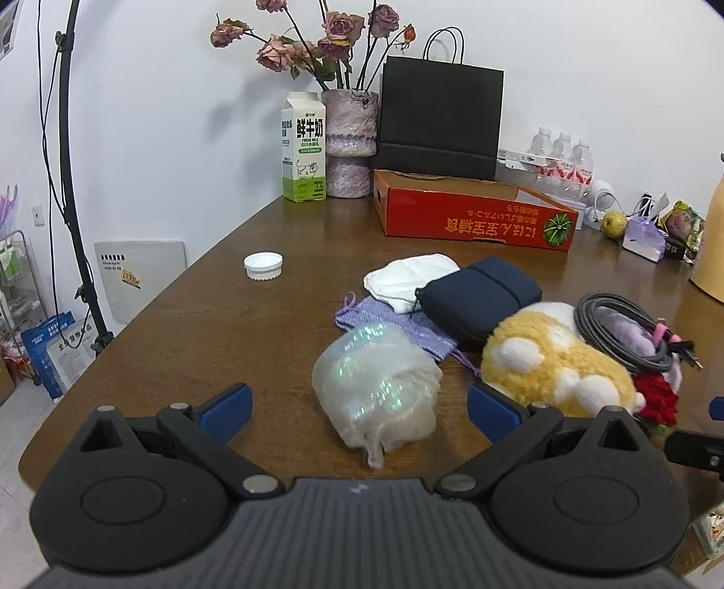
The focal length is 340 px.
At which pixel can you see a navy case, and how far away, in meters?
[482, 297], 0.262 meters

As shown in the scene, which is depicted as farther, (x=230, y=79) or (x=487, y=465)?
(x=230, y=79)

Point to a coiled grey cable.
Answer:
[625, 333]

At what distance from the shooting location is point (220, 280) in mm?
343

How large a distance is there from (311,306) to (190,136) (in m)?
0.788

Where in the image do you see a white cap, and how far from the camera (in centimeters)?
[264, 266], 33.7 centimeters

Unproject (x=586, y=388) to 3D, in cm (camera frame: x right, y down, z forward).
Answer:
(11.5, 4.4, 14.1)

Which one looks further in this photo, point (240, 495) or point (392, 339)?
point (392, 339)

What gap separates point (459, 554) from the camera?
4.0 centimetres

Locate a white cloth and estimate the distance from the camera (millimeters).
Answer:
[410, 279], 319 millimeters

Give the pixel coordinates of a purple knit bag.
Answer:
(407, 329)

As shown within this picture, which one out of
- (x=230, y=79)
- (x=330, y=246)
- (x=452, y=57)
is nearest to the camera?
(x=330, y=246)

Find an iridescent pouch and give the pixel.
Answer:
[378,390]

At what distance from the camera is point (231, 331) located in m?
0.261

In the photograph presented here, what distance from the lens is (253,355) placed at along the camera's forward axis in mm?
237

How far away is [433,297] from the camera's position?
259 mm

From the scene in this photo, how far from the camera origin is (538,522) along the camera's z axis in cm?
4.4

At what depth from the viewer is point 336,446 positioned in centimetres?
17.2

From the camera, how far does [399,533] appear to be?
0.046 m

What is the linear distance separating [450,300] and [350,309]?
0.275 ft

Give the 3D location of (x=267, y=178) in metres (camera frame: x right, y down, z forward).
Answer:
(-0.246, -0.326, 0.826)

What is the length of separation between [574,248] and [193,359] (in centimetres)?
61.5

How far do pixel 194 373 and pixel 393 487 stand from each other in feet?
0.655
